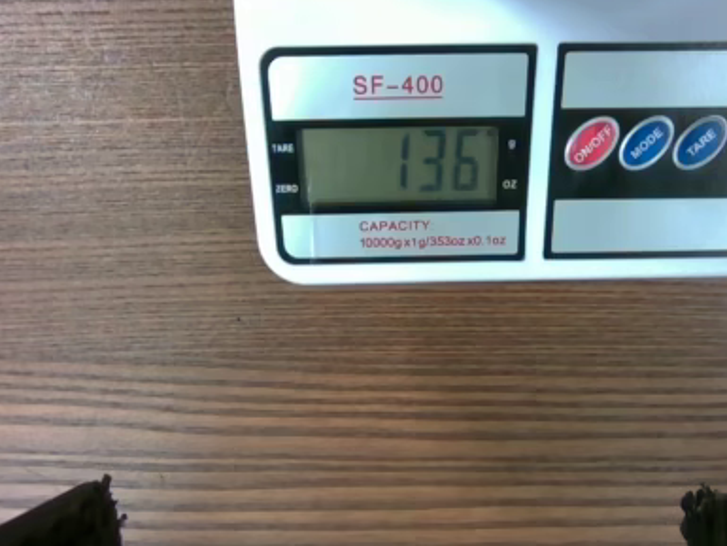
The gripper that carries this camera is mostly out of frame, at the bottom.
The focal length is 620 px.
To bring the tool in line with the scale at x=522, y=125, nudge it right.
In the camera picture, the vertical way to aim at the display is up.
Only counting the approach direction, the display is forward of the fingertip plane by 9 cm.
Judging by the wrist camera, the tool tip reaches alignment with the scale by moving up.
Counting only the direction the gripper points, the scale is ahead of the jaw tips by 9 cm.
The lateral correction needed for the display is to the left.
